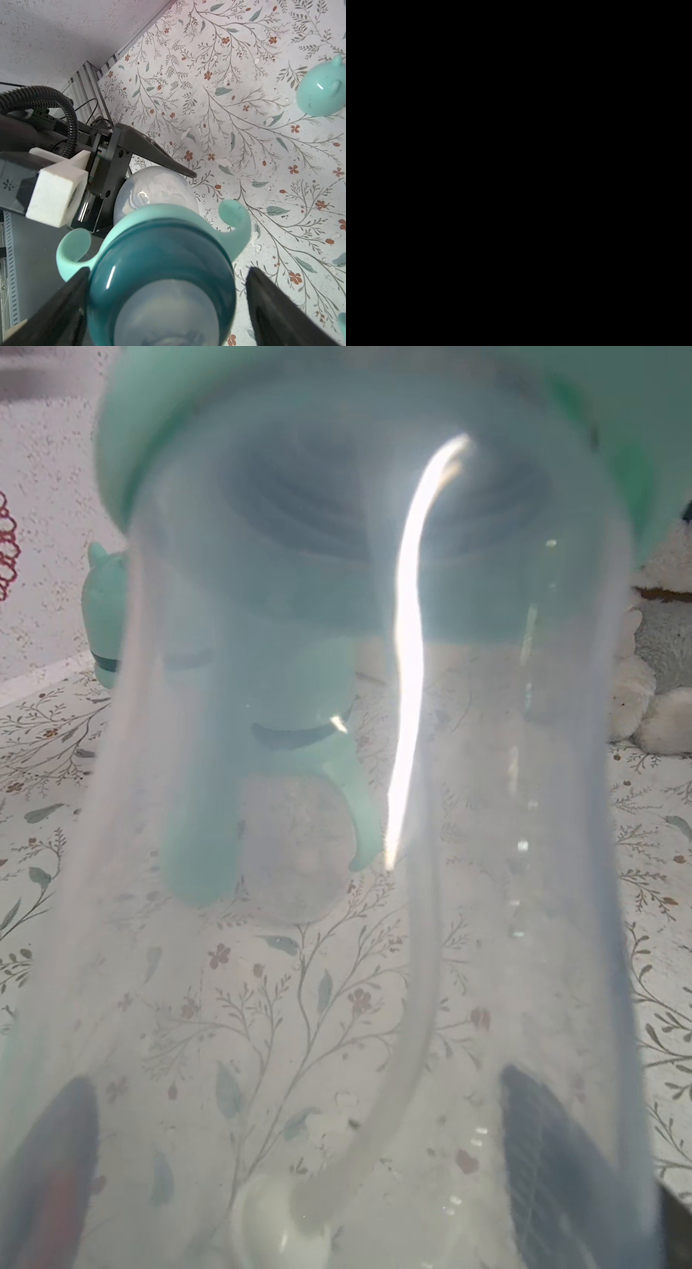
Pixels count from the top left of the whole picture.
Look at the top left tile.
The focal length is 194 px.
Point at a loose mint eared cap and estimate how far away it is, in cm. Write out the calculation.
Position in the image: (324, 89)
Opposite edges: (309, 70), (341, 108)
Apparent size = √((341 - 309)² + (108 - 70)²) = 50 px
Physical size ≈ 6.8 cm
Distance from the camera = focal length × physical size / apparent size = 194 × 6.8 / 50 = 26.4 cm
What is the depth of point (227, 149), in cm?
35.4
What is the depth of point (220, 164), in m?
0.355
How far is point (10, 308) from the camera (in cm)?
54.3
